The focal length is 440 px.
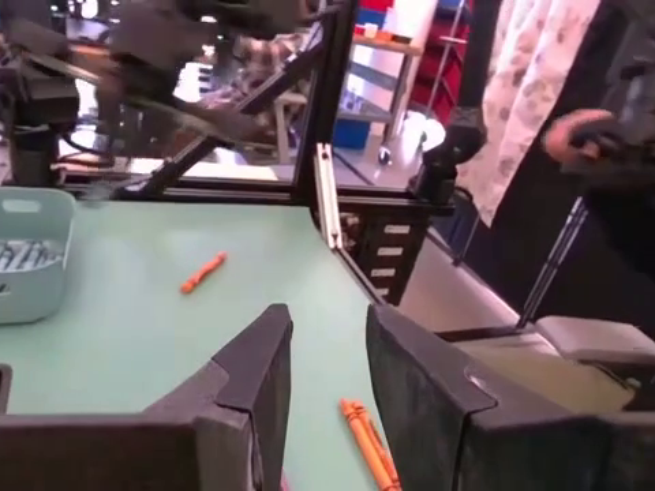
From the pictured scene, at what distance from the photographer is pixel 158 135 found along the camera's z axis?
0.38 m

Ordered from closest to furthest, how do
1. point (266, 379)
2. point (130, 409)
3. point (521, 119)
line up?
point (266, 379) → point (130, 409) → point (521, 119)

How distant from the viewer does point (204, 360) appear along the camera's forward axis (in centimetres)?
36.2

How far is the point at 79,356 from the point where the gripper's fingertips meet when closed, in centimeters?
30.6

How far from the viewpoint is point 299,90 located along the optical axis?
631mm

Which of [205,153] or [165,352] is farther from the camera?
[205,153]

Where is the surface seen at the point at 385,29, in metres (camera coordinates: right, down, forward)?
(0.437, -1.660, 3.445)

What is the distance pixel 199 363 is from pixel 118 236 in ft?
0.73

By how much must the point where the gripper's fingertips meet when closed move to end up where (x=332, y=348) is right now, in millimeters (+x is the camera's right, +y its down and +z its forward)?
(4, 77, 310)

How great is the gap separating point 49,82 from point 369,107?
3.41m

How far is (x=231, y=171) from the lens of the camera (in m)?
0.68

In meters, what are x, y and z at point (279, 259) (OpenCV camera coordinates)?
(-0.060, 0.018, 0.538)

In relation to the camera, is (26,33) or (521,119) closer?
(26,33)

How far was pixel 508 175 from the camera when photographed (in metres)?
2.06

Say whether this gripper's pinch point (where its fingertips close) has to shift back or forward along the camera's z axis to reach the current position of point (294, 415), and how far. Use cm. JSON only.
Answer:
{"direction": "forward", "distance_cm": 23.1}

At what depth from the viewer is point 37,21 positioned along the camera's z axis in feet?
1.51

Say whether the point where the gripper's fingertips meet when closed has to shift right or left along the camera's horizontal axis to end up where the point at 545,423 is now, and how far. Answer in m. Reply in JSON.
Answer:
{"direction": "right", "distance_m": 0.021}

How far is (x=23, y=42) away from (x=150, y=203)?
230 millimetres

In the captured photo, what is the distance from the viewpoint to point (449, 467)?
0.07 meters

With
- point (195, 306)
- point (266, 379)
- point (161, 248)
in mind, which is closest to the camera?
point (266, 379)

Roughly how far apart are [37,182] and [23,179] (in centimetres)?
1.5

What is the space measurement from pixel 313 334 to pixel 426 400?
0.36 metres

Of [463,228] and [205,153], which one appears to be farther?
[463,228]

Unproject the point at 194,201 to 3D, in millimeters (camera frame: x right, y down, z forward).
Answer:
(-192, -64, 621)

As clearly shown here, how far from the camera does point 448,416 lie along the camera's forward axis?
0.07 m

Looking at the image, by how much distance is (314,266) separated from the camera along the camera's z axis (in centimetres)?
54.5

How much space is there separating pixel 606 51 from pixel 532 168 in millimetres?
490
